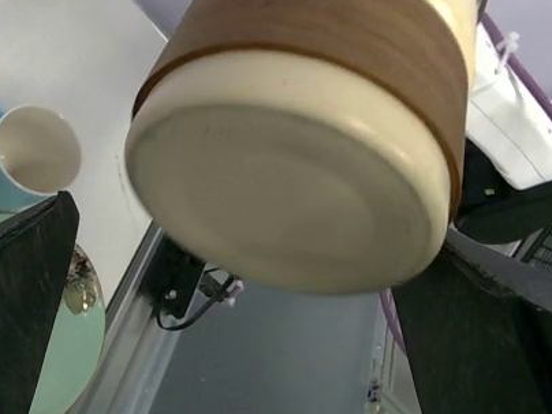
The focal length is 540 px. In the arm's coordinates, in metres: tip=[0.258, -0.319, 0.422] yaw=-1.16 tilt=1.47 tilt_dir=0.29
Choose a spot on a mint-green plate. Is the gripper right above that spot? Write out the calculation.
Mint-green plate: at (69, 366)
Spot straight below the gripper: (226, 207)
Offset right in the image ≈ 0.194 m, ignoring height (the point only appears left of the landing spot because of the viewpoint)
Offset up in the image ≈ 0.013 m, ignoring height (the point only appears below the landing spot because of the viewpoint)
Image right, in the arm's axes = (cos(yaw), sin(yaw)) = (cos(-1.16), sin(-1.16)) = (0.399, -0.917)
Image up, in the arm's axes = (-sin(yaw), cos(yaw)) = (0.917, 0.399)
Move = offset right * image right + offset up * image up = 0.194 * (0.399, -0.917) + 0.013 * (0.917, 0.399) = (0.089, -0.173) m
New position = tip + move = (0.258, -0.319) + (0.089, -0.173) = (0.347, -0.492) m
Length of the move = sqrt(0.089^2 + (-0.173)^2) = 0.195 m
Lined up (within 0.02 m)? 0.195 >= 0.02, so no
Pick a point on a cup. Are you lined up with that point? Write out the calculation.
Cup: at (23, 160)
Spot straight below the gripper: (226, 207)
Offset right in the image ≈ 0.085 m, ignoring height (the point only appears left of the landing spot because of the viewpoint)
Offset up in the image ≈ 0.179 m
Image right, in the arm's axes = (cos(yaw), sin(yaw)) = (cos(-1.16), sin(-1.16)) = (0.399, -0.917)
Image up, in the arm's axes = (-sin(yaw), cos(yaw)) = (0.917, 0.399)
Move = offset right * image right + offset up * image up = 0.085 * (0.399, -0.917) + 0.179 * (0.917, 0.399) = (0.198, -0.007) m
New position = tip + move = (0.258, -0.319) + (0.198, -0.007) = (0.456, -0.326) m
Length of the move = sqrt(0.198^2 + (-0.007)^2) = 0.198 m
Lined up (within 0.02 m)? 0.198 >= 0.02, so no
